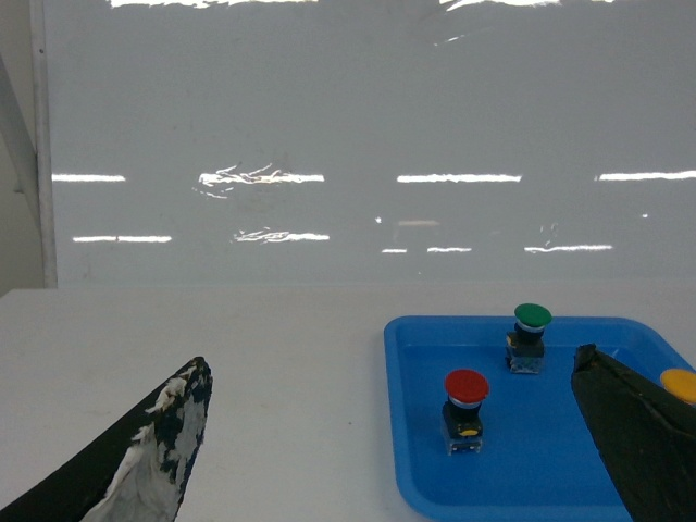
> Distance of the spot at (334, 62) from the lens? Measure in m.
0.640 meters, roughly.
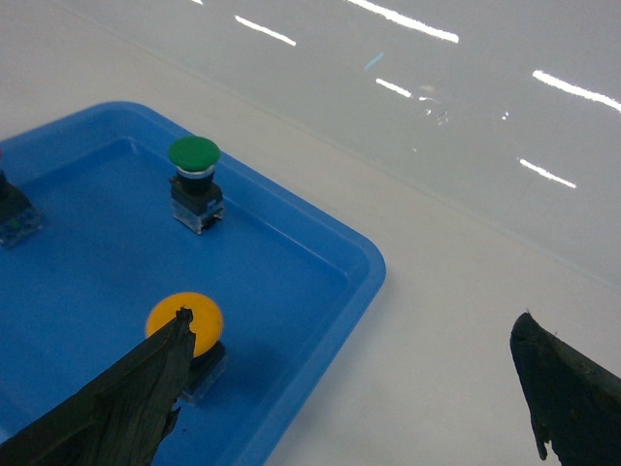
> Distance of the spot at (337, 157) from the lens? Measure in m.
0.452 meters, roughly.
